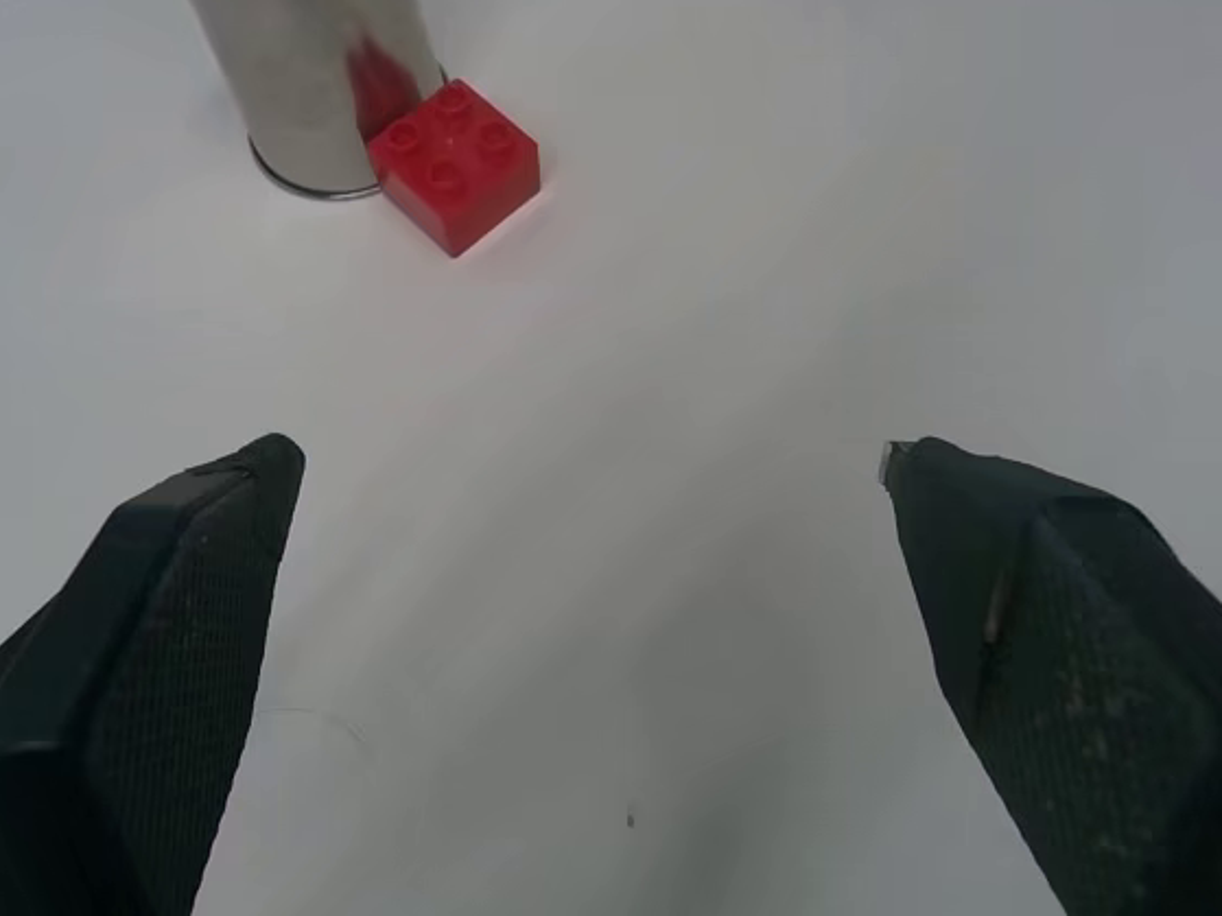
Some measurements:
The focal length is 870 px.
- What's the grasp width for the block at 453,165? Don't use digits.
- Four centimetres
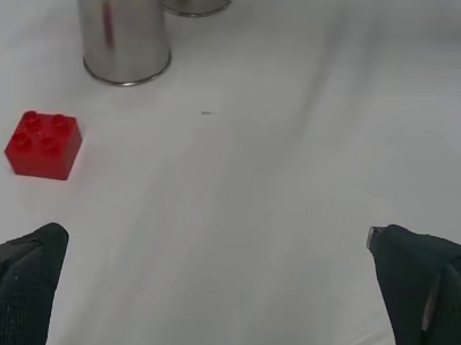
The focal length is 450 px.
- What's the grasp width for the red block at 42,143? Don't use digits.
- Four centimetres
